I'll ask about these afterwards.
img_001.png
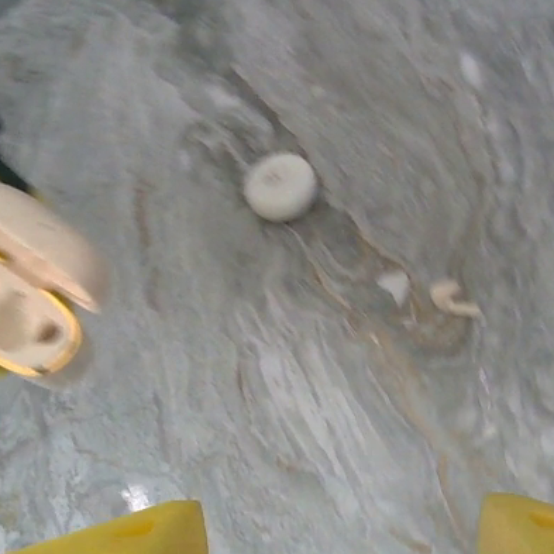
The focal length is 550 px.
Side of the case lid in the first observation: left.
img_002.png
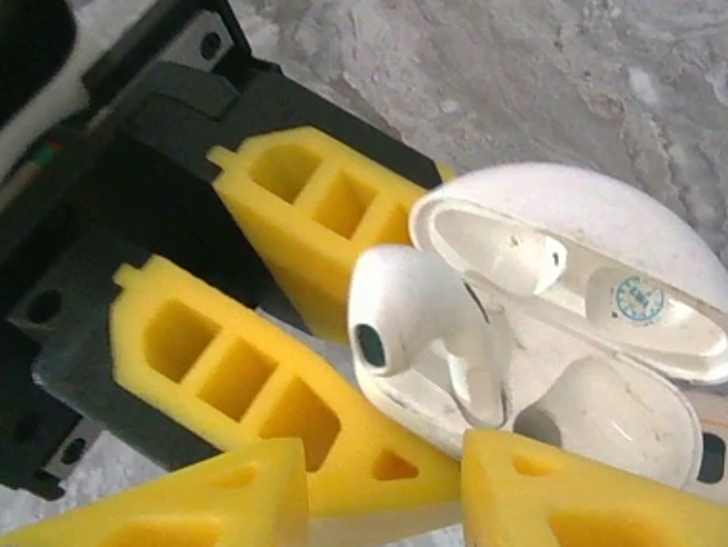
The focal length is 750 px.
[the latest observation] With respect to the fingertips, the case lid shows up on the right side of the frame.
